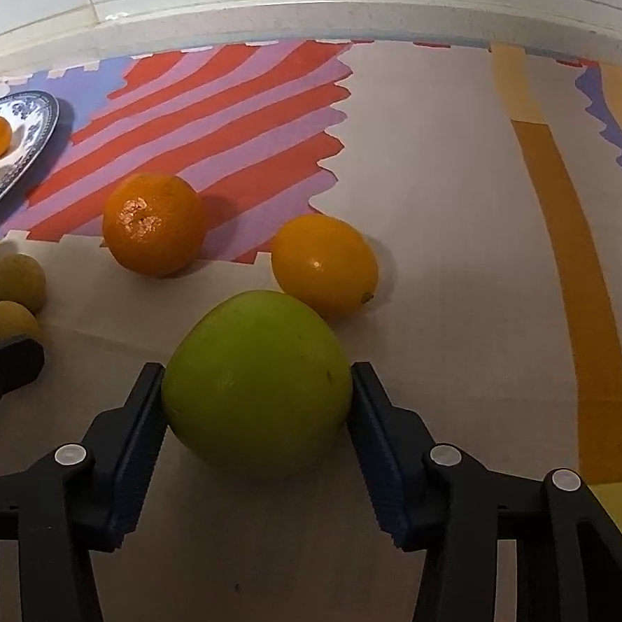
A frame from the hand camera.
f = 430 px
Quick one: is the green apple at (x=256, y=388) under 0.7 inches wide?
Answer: No
